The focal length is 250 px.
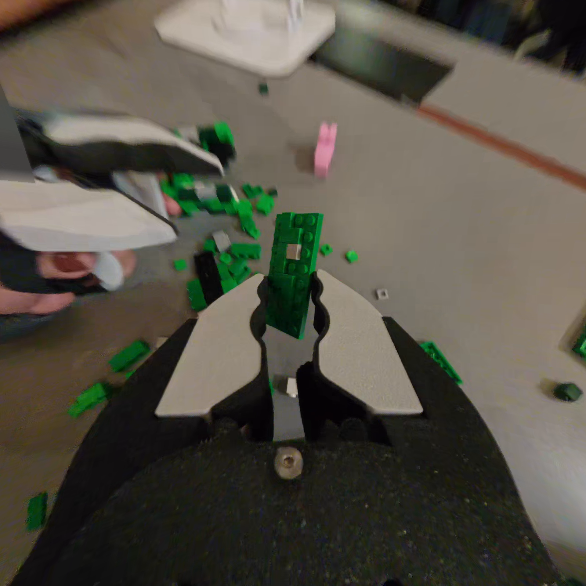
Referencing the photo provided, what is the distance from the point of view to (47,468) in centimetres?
15.7

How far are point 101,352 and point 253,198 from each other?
182 millimetres

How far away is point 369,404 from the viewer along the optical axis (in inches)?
2.53

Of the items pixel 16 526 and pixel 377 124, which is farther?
pixel 377 124

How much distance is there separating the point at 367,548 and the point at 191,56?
49.3cm

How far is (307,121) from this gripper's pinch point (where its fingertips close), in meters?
0.23

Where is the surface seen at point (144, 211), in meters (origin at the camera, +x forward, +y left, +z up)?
(0.093, 0.056, 0.031)

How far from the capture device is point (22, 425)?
0.17m

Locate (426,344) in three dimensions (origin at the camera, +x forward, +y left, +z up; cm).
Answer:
(17.8, -9.7, -3.7)

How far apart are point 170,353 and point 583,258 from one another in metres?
0.32

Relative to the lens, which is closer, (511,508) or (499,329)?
(511,508)

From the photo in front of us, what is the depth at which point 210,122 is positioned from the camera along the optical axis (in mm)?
284

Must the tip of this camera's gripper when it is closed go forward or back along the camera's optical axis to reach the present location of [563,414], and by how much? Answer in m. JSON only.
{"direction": "forward", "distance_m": 0.019}

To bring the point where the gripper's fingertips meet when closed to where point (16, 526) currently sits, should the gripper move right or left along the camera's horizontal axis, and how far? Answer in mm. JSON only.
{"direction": "left", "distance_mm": 163}

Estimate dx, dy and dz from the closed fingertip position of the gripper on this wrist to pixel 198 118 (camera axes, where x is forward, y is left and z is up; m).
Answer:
(0.142, 0.109, 0.194)

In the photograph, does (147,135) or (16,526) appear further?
(16,526)

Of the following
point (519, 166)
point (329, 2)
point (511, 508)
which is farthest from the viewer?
point (329, 2)

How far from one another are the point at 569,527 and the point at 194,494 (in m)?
0.22

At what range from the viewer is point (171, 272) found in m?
0.21

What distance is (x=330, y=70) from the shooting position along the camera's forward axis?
32.2cm

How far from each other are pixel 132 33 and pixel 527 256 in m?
0.58

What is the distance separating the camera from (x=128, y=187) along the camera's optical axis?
147mm

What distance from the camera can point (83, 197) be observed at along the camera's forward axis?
91 millimetres

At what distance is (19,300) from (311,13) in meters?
0.51

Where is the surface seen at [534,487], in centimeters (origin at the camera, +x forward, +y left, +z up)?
(14.8, -14.5, -11.7)

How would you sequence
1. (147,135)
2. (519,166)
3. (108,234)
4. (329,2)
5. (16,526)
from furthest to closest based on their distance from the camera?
(329,2)
(519,166)
(16,526)
(147,135)
(108,234)

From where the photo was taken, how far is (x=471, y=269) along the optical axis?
20.6cm
